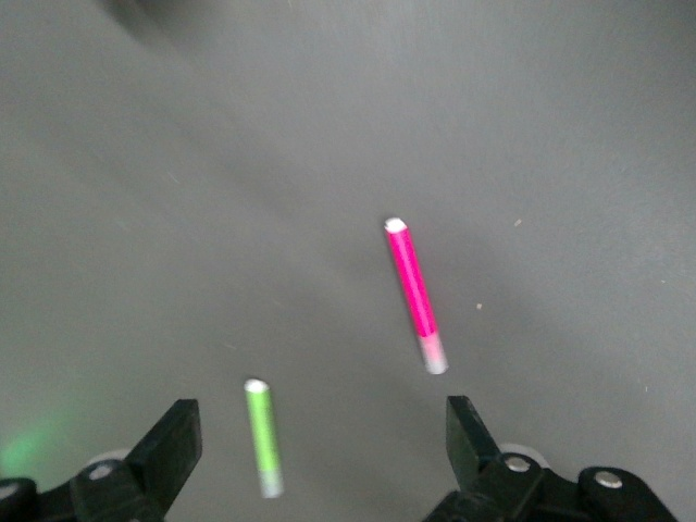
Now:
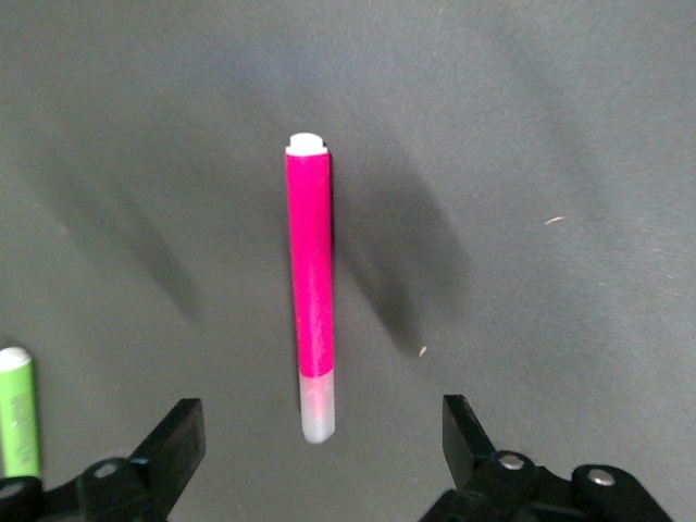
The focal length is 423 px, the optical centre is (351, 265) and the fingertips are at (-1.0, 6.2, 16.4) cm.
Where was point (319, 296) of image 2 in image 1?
[422, 296]
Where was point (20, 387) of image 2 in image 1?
[265, 403]
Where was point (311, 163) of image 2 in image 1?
[401, 233]
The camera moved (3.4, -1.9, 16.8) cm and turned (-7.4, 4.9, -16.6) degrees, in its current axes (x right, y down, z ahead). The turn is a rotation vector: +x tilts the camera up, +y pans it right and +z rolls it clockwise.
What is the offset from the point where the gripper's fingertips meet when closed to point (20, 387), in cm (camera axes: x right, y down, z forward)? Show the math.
In image 1: (265, 403)
Lens distortion: small
Corrected for the turn = (265, 403) rotated by (7.4, -4.9, 16.6) degrees = (202, 313)
Shift in x = 202 - 20 = 182 px
Pixels from centre = 202 - 351 = -149 px
Depth = (focal length × move right - pixels from centre × move ahead) / shift = (423 × 3.4 - (-149) × 16.8) / 182 = (1438.2 - (-2503.2)) / 182 = 3941.4 / 182 = 21.7 cm
Right of the camera ≈ -17.2 cm
Down from the camera ≈ 6.3 cm
From the fingertips = (right, down, depth) - fingertips = (-17.2, 6.3, 21.7) - (-1.0, 6.2, 16.4) = (-16.2, 0.1, 5.3) cm
Between the fingers? no
